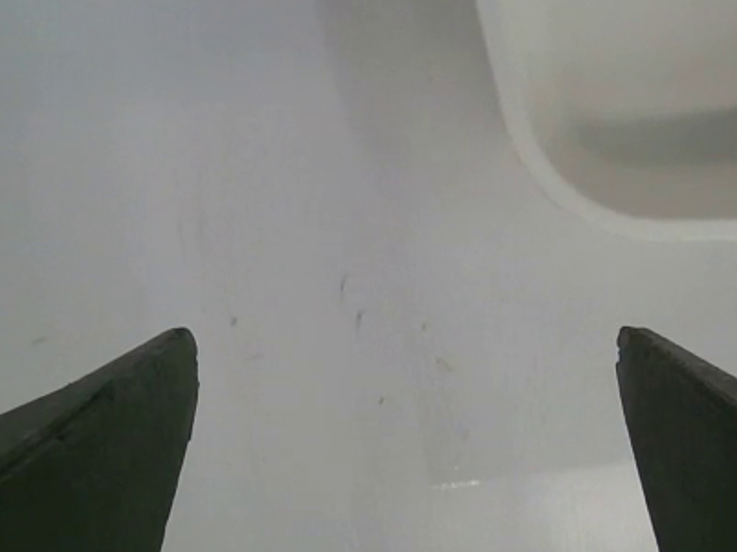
The spot at pixel 55,404 is how far from the camera? Reply in plain English. Roughly 106 millimeters from the viewpoint.
The spot at pixel 112,299 is how far from the camera? Reply in plain English. Roughly 389 millimeters from the viewpoint.
The spot at pixel 552,103 is how far from the camera? Reply in plain English. Roughly 333 millimeters from the viewpoint.
The spot at pixel 450,386 is how far from the camera? Reply in plain English. Roughly 359 millimeters from the viewpoint.
The spot at pixel 585,316 is how far from the camera? Reply in plain English. Roughly 343 millimeters from the viewpoint.
